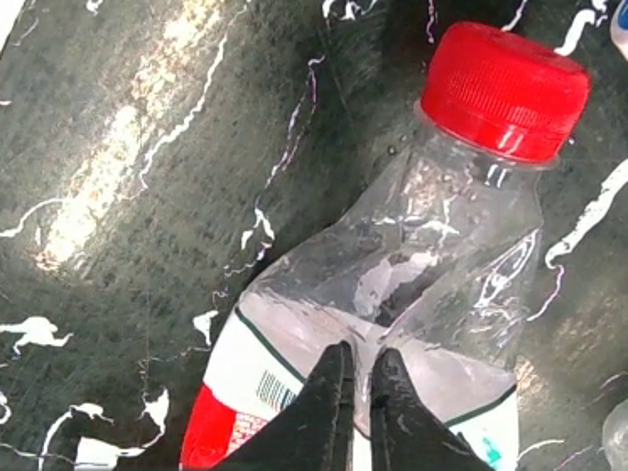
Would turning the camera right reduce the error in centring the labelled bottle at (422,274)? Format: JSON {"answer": "yes"}
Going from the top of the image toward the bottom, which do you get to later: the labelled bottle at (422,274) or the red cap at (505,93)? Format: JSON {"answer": "the labelled bottle"}
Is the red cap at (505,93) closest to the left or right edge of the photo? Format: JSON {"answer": "right"}
